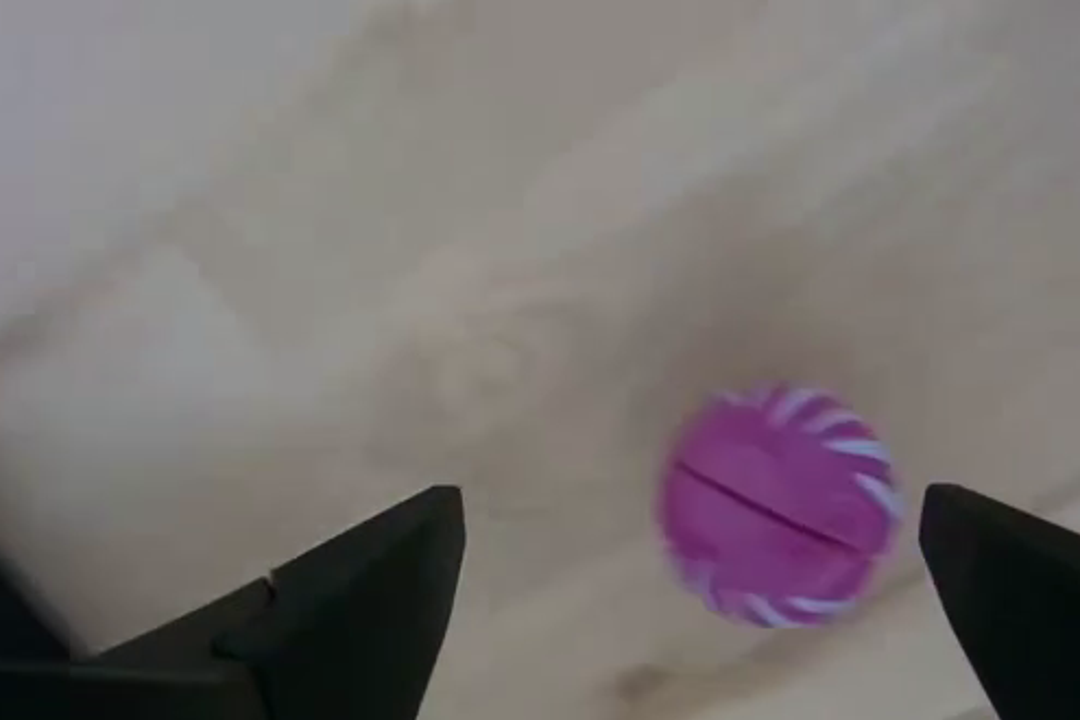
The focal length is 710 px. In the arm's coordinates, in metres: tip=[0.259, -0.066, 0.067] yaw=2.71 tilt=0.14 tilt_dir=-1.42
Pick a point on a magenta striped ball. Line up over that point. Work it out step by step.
Magenta striped ball: at (777, 505)
Spot straight below the gripper: (697, 443)
Gap right in the picture ≈ 0.016 m
Gap up in the picture ≈ -0.011 m
Picture right, in the arm's axes = (cos(yaw), sin(yaw)) = (cos(2.71), sin(2.71)) = (-0.908, 0.418)
Picture up, in the arm's axes = (-sin(yaw), cos(yaw)) = (-0.418, -0.908)
Move = gap right × picture right + gap up × picture up = 0.016 × (-0.908, 0.418) + (-0.011) × (-0.418, -0.908) = (-0.010, 0.017) m
Target = tip + move = (0.259, -0.066) + (-0.010, 0.017) = (0.249, -0.049) m
Distance to move = √((-0.010)² + 0.017²) = 0.01972 m
Lined up before the move (within 0.02 m)? 0.01972 < 0.02, so yes
